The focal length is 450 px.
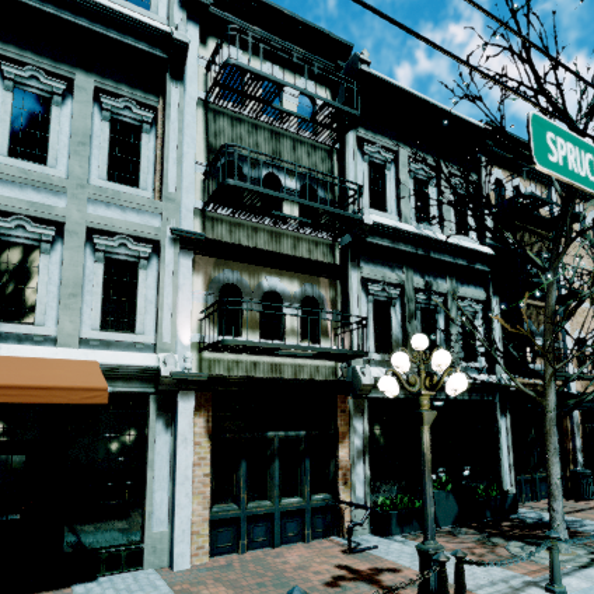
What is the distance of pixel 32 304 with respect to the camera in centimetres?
767

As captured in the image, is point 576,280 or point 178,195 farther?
point 576,280

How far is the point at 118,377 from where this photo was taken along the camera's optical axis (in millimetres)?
7770

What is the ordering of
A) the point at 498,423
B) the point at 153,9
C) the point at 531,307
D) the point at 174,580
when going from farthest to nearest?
the point at 531,307
the point at 498,423
the point at 153,9
the point at 174,580

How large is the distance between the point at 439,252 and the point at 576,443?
831cm

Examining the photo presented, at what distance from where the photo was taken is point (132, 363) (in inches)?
306

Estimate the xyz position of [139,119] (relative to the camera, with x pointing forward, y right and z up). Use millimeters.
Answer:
(9772, -3202, 3525)

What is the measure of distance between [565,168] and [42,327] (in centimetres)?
763

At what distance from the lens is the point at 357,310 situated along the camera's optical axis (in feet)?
35.1

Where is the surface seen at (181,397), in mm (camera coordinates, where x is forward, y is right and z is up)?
(8013, -2097, -1852)

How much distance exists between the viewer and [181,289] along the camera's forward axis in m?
8.91

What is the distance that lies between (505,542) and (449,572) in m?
2.54

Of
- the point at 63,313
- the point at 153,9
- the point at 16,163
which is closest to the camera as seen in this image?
the point at 63,313

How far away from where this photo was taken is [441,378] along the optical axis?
579cm

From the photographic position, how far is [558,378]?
44.3ft

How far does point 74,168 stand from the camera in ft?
28.7

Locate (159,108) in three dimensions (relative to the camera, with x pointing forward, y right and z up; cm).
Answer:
(990, -283, 379)

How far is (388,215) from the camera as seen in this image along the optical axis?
12121mm

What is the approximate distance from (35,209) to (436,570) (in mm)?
8237

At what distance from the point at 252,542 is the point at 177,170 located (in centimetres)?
755

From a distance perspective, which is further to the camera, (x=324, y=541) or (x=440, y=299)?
(x=440, y=299)

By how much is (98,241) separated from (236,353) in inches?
129

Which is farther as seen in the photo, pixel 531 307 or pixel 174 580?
pixel 531 307
